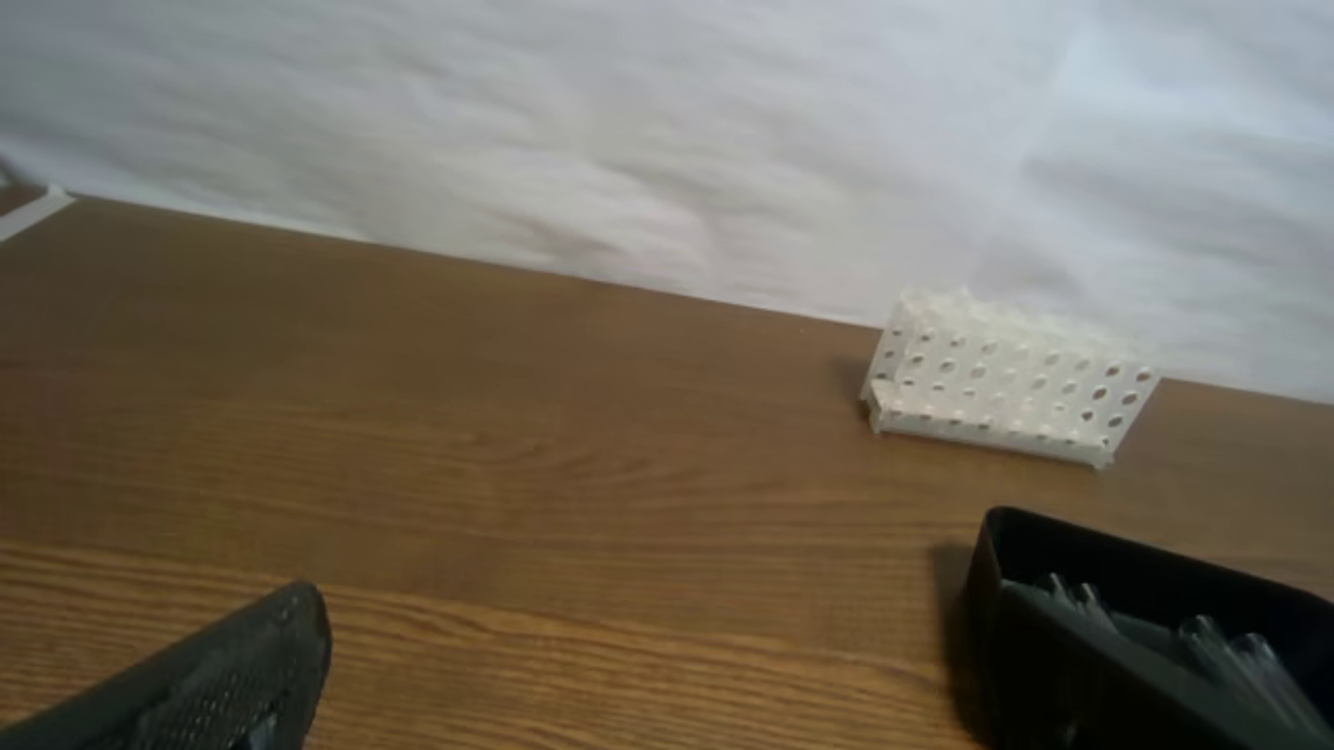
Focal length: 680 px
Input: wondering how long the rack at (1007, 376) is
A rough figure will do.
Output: Approximately 19 cm.
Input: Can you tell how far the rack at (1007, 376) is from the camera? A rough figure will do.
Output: Approximately 46 cm.
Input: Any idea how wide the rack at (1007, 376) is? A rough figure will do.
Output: Approximately 10 cm.
